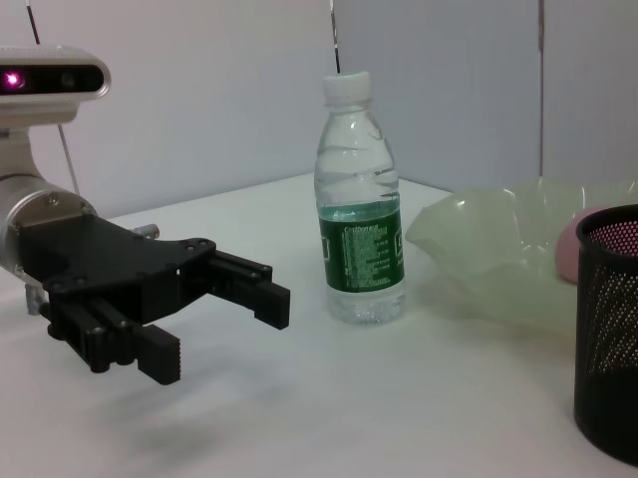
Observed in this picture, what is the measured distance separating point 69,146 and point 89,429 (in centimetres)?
51.8

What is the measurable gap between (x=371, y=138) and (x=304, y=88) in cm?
51.7

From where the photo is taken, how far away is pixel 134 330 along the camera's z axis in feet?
0.851

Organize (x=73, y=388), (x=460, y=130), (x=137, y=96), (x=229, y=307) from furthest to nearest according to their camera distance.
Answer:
1. (x=137, y=96)
2. (x=460, y=130)
3. (x=229, y=307)
4. (x=73, y=388)

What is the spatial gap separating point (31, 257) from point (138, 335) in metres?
0.113

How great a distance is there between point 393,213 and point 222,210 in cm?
41.4

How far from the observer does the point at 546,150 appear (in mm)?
595

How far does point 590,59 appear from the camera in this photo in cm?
52.5

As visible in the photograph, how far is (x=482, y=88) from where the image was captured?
0.648m

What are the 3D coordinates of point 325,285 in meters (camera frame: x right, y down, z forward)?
(0.000, 0.039, 0.522)

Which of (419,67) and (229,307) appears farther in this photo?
(419,67)

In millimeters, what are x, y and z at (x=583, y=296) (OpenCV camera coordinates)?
(122, 26, 288)

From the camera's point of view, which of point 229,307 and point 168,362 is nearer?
point 168,362

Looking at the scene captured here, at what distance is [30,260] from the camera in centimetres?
33.2

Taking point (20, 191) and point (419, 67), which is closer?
point (20, 191)

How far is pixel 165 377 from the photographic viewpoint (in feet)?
0.820

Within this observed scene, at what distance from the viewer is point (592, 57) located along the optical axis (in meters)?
0.524

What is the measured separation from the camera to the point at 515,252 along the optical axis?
1.711 ft

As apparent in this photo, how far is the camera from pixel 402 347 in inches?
16.14

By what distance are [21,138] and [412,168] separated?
21.15 inches

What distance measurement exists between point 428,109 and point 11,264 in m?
0.532

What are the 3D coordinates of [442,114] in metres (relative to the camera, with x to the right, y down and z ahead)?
(0.139, -0.151, 0.721)

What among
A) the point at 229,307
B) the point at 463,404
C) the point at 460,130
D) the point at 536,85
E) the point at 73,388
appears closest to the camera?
the point at 463,404
